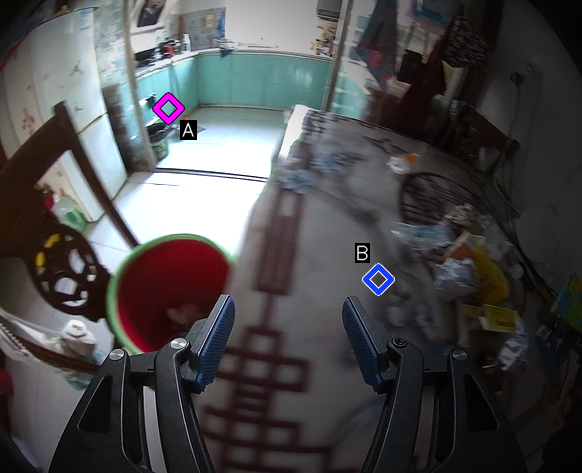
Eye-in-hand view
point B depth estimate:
11.1 in.
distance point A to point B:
89.0 in.
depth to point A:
64.8 in.
